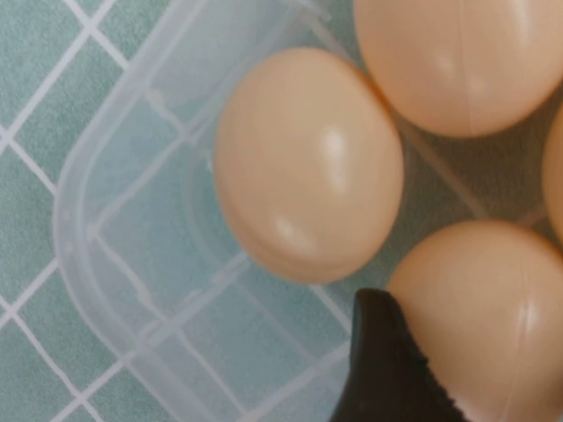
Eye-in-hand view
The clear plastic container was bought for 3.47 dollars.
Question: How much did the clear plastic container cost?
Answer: 3.47 dollars

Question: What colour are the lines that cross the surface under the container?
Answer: White or pale grey

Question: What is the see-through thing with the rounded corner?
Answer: It is a clear plastic container.

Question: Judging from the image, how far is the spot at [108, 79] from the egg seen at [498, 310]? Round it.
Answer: 13 centimetres.

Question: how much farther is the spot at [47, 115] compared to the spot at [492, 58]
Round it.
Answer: 8 centimetres.

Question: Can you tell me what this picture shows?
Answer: It shows a close-up of several smooth, rounded, light orange-brown objects that look like eggs in a clear plastic container on a green tiled surface, with a dark gripper tip reaching in.

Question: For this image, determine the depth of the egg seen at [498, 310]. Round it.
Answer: 10 centimetres.

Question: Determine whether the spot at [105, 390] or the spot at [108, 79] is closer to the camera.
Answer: The spot at [108, 79].

